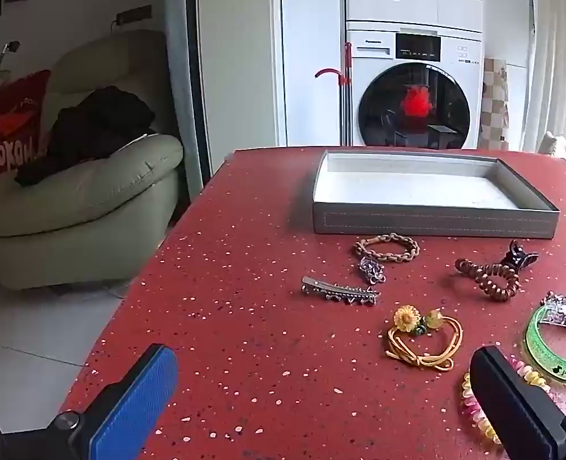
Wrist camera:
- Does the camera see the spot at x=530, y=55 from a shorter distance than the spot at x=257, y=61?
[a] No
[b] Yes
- [a] No
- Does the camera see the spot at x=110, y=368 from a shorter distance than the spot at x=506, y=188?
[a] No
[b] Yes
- [b] Yes
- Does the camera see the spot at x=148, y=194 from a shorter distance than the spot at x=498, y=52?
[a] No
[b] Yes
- [b] Yes
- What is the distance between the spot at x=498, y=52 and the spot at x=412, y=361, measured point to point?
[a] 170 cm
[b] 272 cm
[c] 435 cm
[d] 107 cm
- [a] 170 cm
